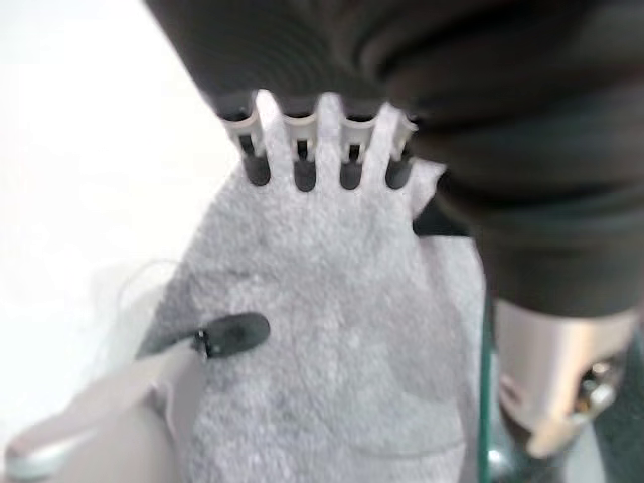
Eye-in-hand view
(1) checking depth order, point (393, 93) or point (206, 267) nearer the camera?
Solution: That's point (393, 93).
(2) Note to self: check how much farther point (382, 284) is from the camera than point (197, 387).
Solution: Close to 337 mm.
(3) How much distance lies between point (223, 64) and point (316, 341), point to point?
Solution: ~581 mm
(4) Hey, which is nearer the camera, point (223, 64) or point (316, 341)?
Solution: Point (223, 64) sits closer.
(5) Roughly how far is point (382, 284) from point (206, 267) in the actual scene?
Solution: Around 361 mm, point to point.
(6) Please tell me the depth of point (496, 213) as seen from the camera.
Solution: Point (496, 213) sits about 50 mm away.
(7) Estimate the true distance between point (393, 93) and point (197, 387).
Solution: Straight line: 364 mm.
